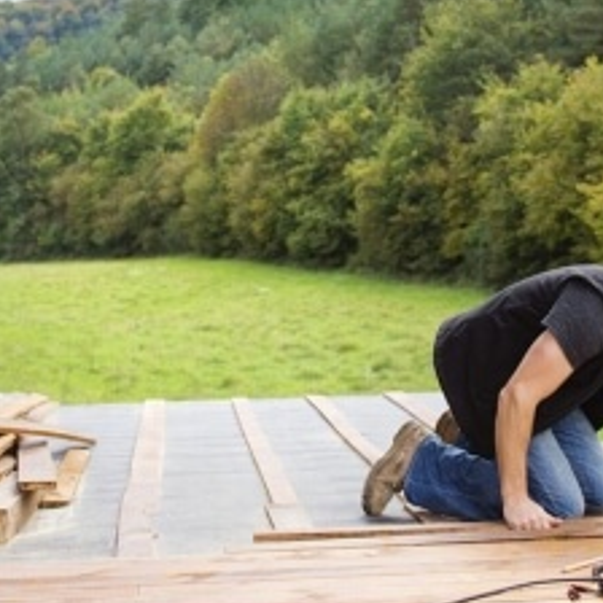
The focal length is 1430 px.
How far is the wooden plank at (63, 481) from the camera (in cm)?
508.2
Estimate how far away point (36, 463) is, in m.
4.789
